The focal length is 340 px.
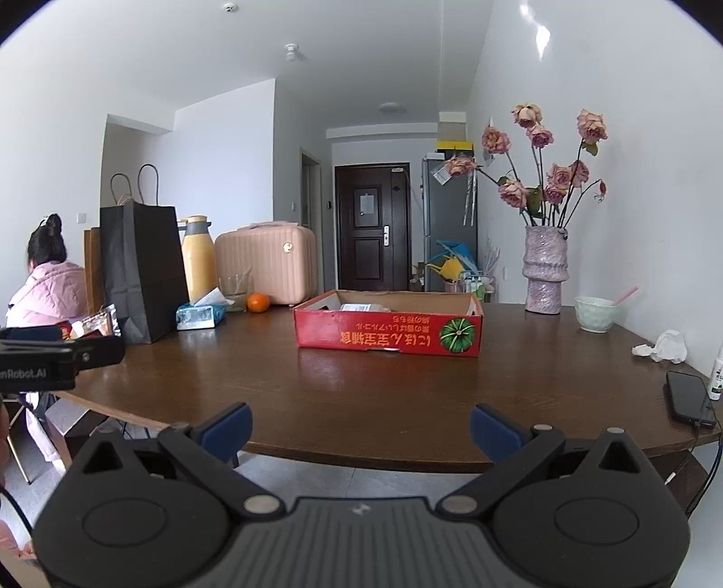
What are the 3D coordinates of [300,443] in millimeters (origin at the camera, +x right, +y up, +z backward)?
(-60, -112, -309)

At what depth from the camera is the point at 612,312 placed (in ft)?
1.939

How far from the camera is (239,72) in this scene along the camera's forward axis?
236.9 cm

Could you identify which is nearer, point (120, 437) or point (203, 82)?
point (120, 437)

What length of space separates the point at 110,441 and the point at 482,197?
3232 millimetres

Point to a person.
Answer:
(44, 289)

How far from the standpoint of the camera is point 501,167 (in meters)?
1.990

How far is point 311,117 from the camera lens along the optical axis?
374.0 cm

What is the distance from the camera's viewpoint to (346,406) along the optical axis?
381 mm

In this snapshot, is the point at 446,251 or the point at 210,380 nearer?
the point at 210,380

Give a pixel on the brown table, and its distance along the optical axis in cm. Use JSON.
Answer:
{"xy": [362, 389], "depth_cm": 42.3}

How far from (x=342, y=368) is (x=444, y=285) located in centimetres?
287.9

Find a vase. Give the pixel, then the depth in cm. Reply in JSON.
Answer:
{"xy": [544, 271], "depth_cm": 78.0}

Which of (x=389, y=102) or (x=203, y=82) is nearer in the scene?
(x=203, y=82)

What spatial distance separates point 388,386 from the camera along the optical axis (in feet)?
1.408

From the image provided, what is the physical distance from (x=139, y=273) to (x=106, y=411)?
35.5 cm

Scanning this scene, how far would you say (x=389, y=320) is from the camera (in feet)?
1.770

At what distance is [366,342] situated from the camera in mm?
561

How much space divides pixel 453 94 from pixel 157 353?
3685 millimetres

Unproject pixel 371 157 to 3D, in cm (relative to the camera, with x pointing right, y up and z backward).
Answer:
(13.4, 260.5, -471.1)

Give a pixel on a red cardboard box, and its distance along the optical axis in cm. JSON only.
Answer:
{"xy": [387, 334], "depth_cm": 54.7}
